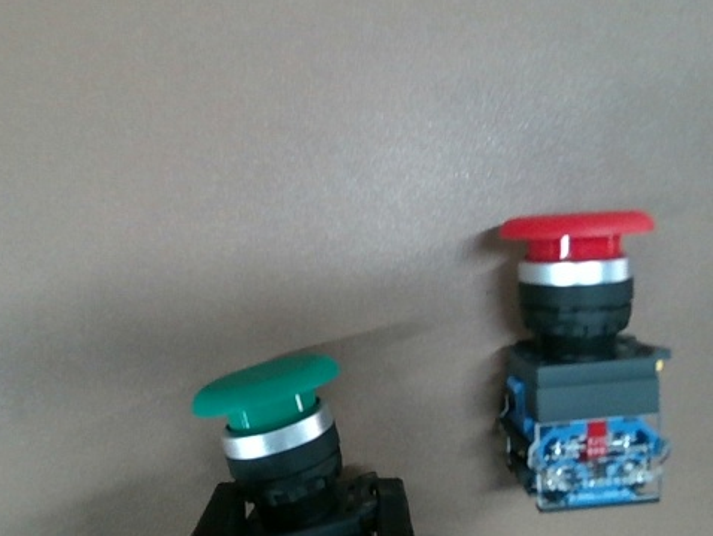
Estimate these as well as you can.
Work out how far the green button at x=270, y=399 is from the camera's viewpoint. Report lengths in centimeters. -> 13.2 cm
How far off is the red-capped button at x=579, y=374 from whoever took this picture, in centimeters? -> 14.1 cm
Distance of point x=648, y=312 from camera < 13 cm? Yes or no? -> No
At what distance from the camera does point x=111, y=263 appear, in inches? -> 6.3 in
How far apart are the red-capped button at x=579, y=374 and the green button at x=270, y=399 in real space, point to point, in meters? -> 0.075 m
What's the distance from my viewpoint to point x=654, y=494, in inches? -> 5.6 in
